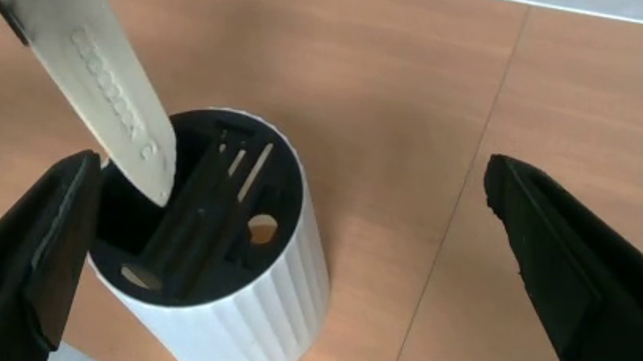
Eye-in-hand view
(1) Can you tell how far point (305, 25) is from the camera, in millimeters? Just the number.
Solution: 711
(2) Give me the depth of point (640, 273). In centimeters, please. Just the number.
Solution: 9.7
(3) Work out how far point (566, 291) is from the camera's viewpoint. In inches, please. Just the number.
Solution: 4.0
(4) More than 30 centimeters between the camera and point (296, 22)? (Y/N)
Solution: Y.
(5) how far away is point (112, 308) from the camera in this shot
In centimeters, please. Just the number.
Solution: 50.1
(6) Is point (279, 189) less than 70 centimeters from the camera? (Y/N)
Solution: Y.
